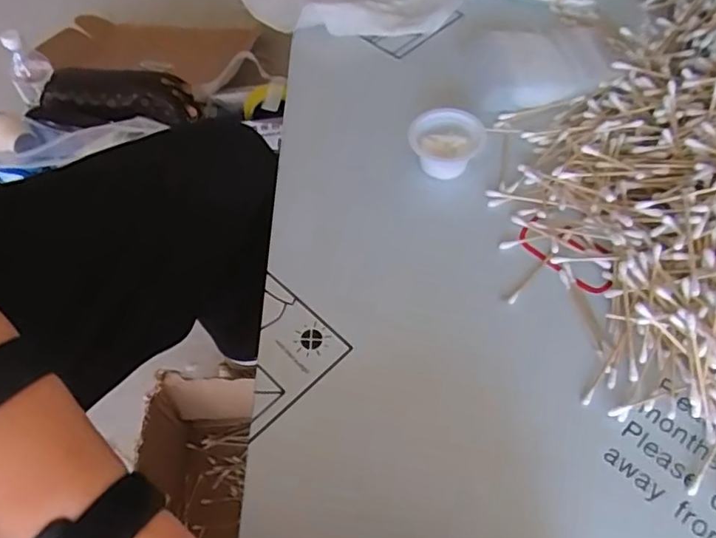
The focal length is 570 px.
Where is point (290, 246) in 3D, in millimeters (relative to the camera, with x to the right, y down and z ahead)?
(-60, -20, 498)

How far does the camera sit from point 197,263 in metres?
0.528

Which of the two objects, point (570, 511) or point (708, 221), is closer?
point (570, 511)

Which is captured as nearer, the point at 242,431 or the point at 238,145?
the point at 238,145

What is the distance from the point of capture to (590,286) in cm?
37.1

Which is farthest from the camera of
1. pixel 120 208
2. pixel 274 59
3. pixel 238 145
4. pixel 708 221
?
pixel 274 59

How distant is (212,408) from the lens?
2.318 feet

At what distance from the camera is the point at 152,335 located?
1.839ft

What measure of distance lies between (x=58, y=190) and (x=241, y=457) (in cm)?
42.6

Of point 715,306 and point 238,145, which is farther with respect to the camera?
point 238,145

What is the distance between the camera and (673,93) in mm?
398

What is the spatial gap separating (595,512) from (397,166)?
0.270 metres

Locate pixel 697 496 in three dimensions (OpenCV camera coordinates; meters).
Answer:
(0.181, 0.122, 0.300)

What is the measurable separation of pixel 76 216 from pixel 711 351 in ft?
1.624

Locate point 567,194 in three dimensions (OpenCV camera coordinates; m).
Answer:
(0.147, -0.052, 0.401)

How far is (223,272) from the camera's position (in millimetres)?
531

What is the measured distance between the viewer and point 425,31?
0.505 metres

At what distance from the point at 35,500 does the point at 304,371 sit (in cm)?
16.2

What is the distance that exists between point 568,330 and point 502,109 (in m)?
0.198

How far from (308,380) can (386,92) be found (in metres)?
0.316

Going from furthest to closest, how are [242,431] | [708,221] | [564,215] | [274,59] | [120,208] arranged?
[274,59] > [242,431] > [120,208] > [564,215] > [708,221]

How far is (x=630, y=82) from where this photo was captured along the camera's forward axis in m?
0.444

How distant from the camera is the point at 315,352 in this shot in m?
0.356
